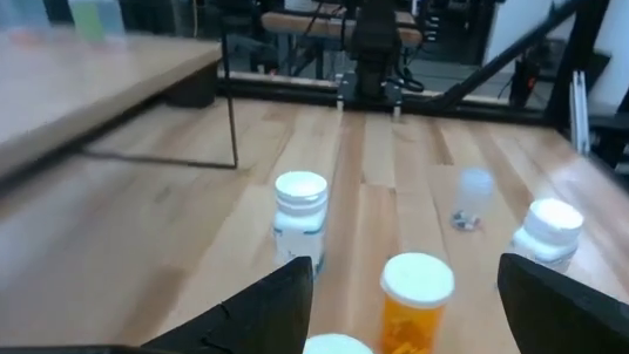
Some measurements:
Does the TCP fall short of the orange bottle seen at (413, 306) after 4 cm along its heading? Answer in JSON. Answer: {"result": true}
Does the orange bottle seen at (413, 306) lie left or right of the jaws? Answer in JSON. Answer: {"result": "right"}
